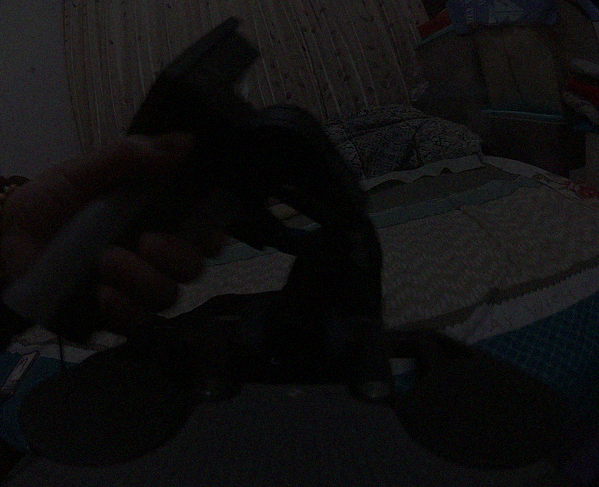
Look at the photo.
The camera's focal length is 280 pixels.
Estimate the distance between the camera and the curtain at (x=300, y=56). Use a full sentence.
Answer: The curtain at (x=300, y=56) appears at a camera distance of 1232 mm.
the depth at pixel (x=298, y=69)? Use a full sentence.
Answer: From the viewpoint of this photo, pixel (x=298, y=69) is 1262 mm away.
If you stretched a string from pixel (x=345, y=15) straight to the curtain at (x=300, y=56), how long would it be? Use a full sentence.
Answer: The distance of pixel (x=345, y=15) from the curtain at (x=300, y=56) is about 376 mm.
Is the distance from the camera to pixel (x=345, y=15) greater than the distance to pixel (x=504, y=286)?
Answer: yes
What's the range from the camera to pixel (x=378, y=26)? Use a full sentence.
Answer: The distance from the camera to pixel (x=378, y=26) comes out to 1157 mm.
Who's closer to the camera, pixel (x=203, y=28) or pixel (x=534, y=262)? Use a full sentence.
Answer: Comparing pixel (x=203, y=28) and pixel (x=534, y=262), the smaller distance from the camera belongs to pixel (x=534, y=262).
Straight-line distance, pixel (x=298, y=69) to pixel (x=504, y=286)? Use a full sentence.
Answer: The real-world distance between pixel (x=298, y=69) and pixel (x=504, y=286) is approximately 1395 mm.
